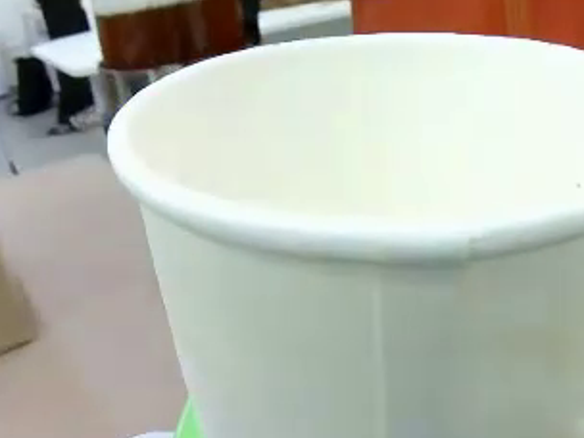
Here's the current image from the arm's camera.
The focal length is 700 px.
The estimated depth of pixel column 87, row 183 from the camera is 78 cm.
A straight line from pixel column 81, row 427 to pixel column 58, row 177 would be 48 cm long.
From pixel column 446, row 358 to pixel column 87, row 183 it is 76 cm.
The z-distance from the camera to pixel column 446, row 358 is 7 cm.
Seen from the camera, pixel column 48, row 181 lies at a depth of 81 cm.
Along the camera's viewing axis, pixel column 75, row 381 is 44 cm out.
